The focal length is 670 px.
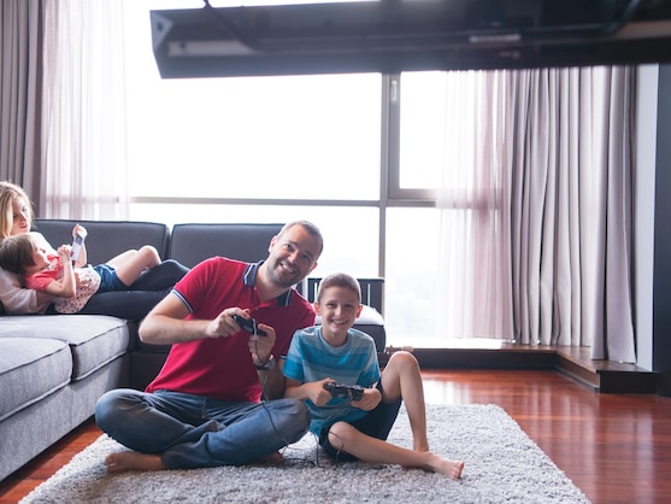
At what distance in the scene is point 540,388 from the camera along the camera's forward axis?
3.28 metres

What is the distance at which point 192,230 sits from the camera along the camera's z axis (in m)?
3.25

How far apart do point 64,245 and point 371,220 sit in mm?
1911

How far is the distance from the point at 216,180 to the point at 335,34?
122 inches

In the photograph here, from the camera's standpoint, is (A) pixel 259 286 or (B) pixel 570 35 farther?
(A) pixel 259 286

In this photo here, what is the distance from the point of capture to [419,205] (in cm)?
414

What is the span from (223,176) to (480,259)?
1.67 meters

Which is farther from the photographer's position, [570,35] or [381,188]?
[381,188]

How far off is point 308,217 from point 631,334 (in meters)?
1.97

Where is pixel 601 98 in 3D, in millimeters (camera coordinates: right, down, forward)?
(1473, -850, 3702)

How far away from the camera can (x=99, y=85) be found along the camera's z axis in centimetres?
404

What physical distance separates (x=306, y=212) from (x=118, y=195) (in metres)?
1.15

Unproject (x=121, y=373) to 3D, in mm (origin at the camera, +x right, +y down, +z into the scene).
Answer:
(-854, 482, 2646)

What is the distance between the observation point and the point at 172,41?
129cm

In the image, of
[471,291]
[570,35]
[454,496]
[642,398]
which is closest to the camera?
[570,35]

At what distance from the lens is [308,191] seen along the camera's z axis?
4249 millimetres

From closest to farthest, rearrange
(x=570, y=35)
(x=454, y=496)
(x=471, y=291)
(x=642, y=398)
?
(x=570, y=35) → (x=454, y=496) → (x=642, y=398) → (x=471, y=291)

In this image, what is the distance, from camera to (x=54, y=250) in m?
3.15

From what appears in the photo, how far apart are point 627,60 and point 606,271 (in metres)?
2.56

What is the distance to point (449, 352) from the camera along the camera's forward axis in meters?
3.85

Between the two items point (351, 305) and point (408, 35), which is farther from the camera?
point (351, 305)

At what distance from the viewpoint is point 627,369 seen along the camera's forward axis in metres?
3.26

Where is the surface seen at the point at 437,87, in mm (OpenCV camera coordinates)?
(633, -1017, 4128)
